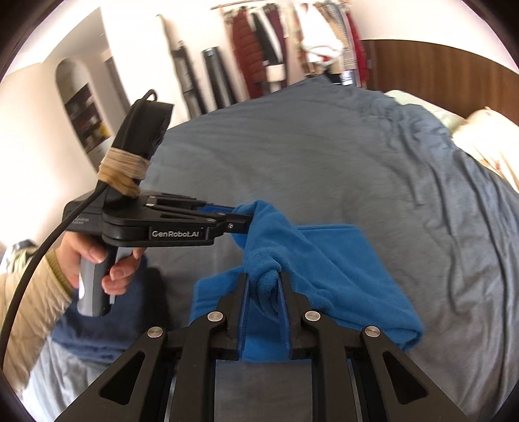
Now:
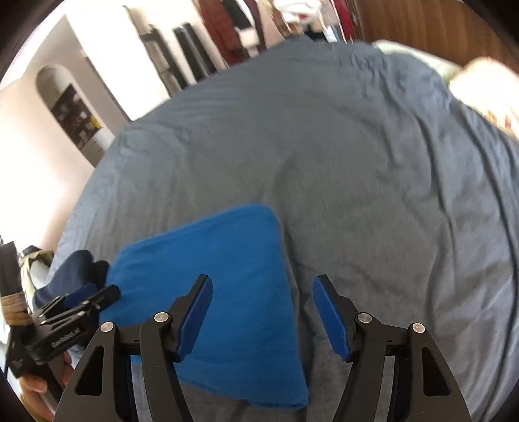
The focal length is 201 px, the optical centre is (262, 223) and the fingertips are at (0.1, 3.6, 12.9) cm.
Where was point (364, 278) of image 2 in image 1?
[409, 278]
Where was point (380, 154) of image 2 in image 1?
[406, 196]
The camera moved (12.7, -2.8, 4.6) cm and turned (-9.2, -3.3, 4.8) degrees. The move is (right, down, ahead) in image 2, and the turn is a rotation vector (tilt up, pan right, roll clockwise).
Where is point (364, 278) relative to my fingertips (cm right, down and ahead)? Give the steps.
Match in image 1: (409, 278)
Lens distortion: too large to triangulate
Depth by eye ≈ 16.9 cm
Right of the camera ≈ 9.8 cm
Down from the camera ≈ 5.2 cm
Offset = (right, down, depth) - fingertips = (9.8, 5.2, 16.9) - (0.1, 3.6, 12.9) = (9.7, 1.6, 4.0) cm
Between the fingers? no
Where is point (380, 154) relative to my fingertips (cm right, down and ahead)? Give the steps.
Match in image 1: (406, 196)
Lens distortion: too large to triangulate
Depth by eye ≈ 25.0 cm
Right of the camera ≈ 17.8 cm
Down from the camera ≈ -10.5 cm
Offset = (right, down, depth) - fingertips = (17.8, -10.5, 25.0) - (0.1, 3.6, 12.9) = (17.7, -14.1, 12.1) cm
Between the fingers? no
